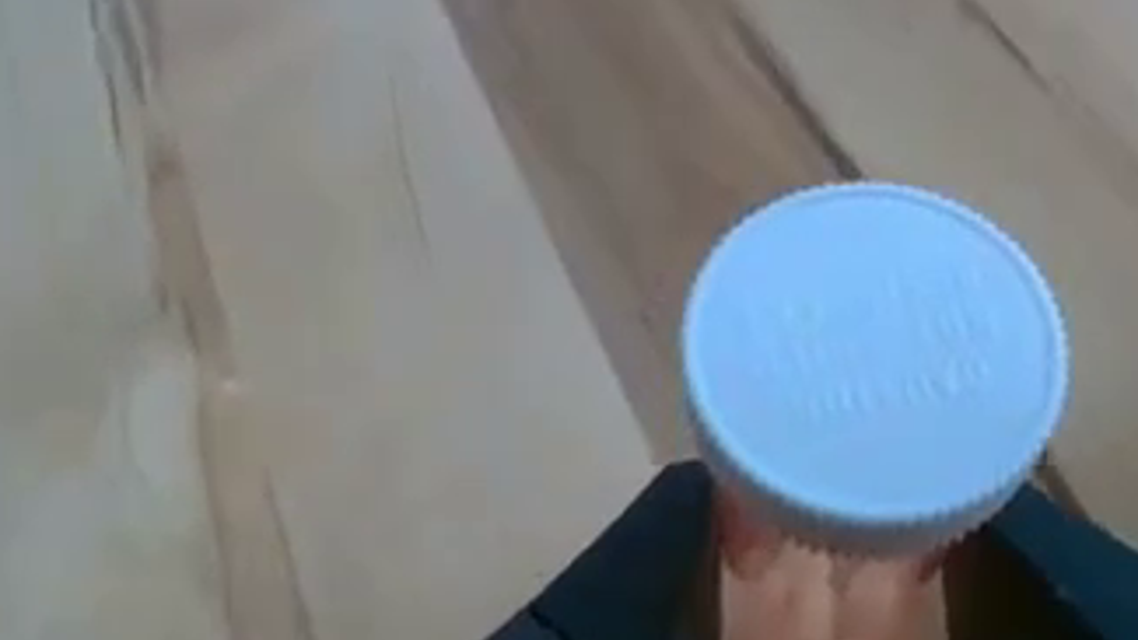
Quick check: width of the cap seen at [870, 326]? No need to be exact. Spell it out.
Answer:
Twenty-five millimetres.
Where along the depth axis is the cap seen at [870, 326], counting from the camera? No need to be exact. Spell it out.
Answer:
Seventy-five millimetres.
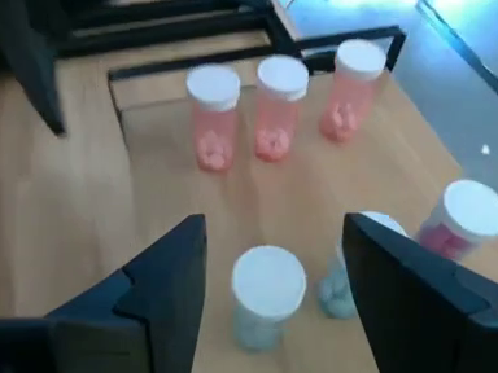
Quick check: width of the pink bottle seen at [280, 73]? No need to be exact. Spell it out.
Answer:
Twenty-two millimetres.
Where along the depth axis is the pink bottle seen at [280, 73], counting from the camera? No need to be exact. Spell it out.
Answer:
Two hundred sixteen millimetres.
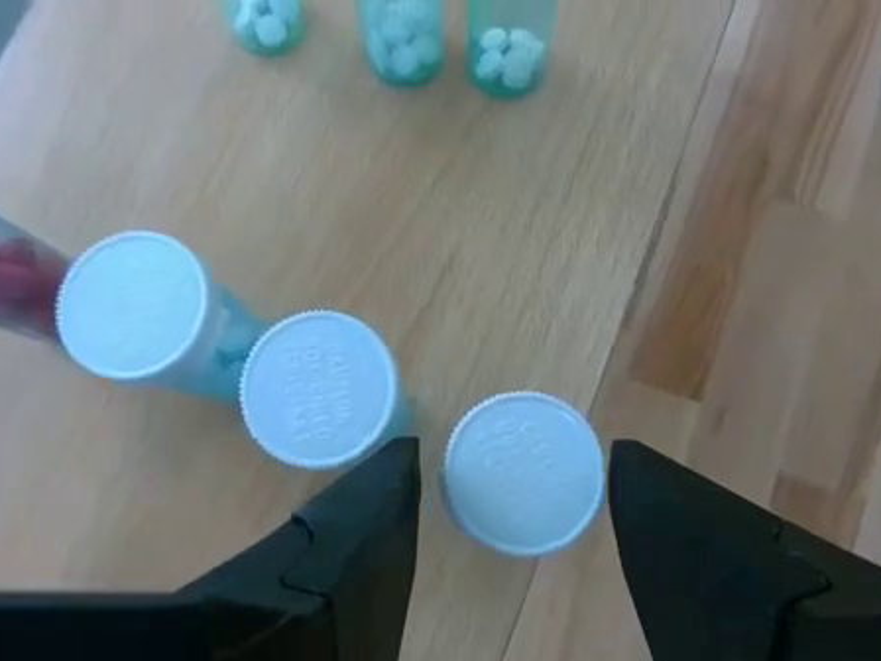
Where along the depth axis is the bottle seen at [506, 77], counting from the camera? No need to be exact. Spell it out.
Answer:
One hundred seventy-five millimetres.
